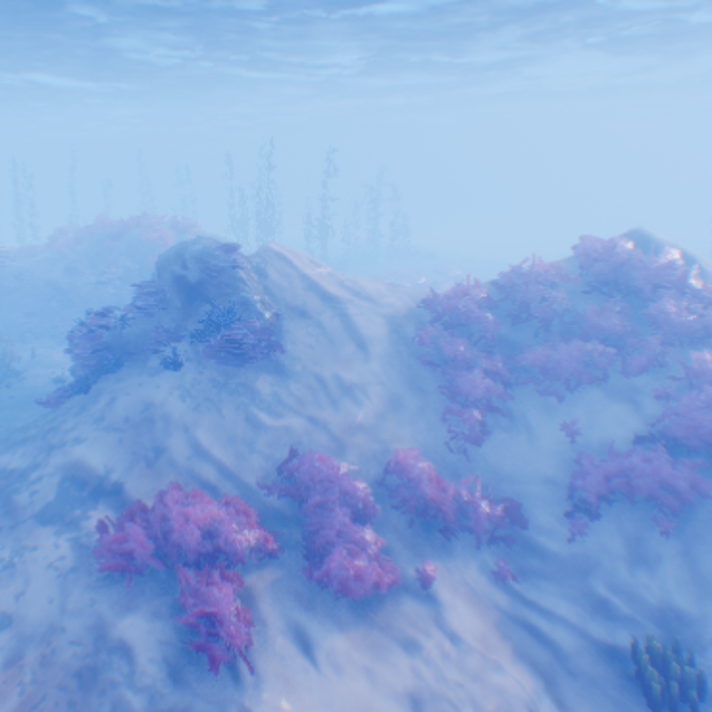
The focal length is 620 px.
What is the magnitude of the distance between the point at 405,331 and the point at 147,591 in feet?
26.9

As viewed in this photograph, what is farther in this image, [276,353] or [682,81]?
[682,81]

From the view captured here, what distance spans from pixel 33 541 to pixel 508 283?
38.8 feet

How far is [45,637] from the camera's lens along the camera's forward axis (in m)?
8.31

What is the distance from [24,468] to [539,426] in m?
10.5

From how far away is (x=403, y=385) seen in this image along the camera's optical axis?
45.3 ft

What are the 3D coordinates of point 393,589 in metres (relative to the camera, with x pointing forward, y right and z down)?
(10.12, 0.47, 3.57)

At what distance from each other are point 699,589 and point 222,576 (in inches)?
295

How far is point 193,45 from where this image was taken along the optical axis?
2842 cm

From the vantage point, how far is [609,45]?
3470 cm

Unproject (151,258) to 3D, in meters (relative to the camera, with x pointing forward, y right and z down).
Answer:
(25.02, -8.85, -4.20)

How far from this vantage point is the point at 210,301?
13032 millimetres

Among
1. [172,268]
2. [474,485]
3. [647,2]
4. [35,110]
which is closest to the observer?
[474,485]

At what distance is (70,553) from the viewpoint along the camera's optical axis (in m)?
9.45

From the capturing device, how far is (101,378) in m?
13.3

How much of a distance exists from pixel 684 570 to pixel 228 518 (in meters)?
7.44

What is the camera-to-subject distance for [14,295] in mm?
25235

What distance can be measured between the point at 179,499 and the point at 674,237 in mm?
58800

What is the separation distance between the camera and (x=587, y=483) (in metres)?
12.3

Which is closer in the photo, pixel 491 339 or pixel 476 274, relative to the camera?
pixel 491 339

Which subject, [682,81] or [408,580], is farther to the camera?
[682,81]

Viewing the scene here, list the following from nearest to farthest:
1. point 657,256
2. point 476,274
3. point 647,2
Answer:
point 657,256, point 647,2, point 476,274

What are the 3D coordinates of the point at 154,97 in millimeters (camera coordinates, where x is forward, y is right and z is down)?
(46351, -16377, -21059)
